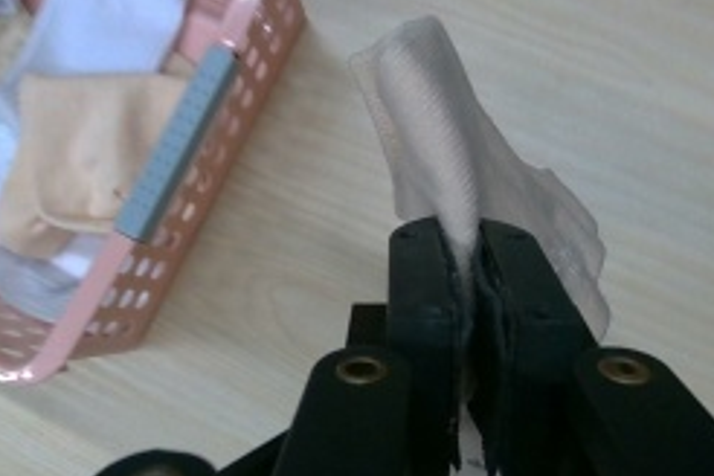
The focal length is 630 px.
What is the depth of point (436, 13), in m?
0.322
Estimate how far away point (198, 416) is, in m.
0.298
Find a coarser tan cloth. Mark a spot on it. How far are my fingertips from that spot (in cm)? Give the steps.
Where the fingertips would meet: at (452, 268), depth ≈ 11.2 cm
Coarser tan cloth: at (94, 120), depth ≈ 28.2 cm
Ahead = object depth − fingertip depth = 28.2 − 11.2 = 17.0 cm
Right of the fingertips ≈ -14.7 cm
Down from the fingertips ≈ -5.7 cm
Distance = √(ahead² + right² + down²) = √(17.0² + (-14.7)² + (-5.7)²) = 23.2 cm
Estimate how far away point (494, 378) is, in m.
0.083
